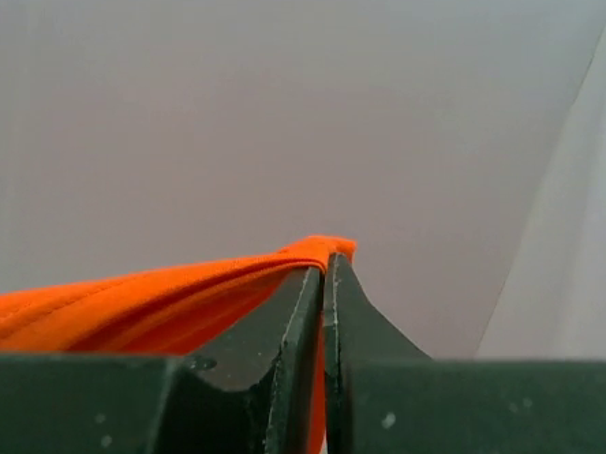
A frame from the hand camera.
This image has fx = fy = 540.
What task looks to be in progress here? Gripping and lifting some fabric
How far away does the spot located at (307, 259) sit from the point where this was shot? 0.126 meters
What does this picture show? A dark two-fingered gripper holding bright orange fabric in front of a plain pale grey background.
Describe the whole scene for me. Two dark gripper fingers come up from the bottom of the frame and meet at their tips, pinching a piece of bright orange fabric. The fabric stretches off to the left edge, and a bit of it hangs behind the fingers. The background is plain pale grey, with a lighter whitish area on the right.
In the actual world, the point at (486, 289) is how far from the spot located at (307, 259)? 0.800 meters
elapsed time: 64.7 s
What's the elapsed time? 64.7 s
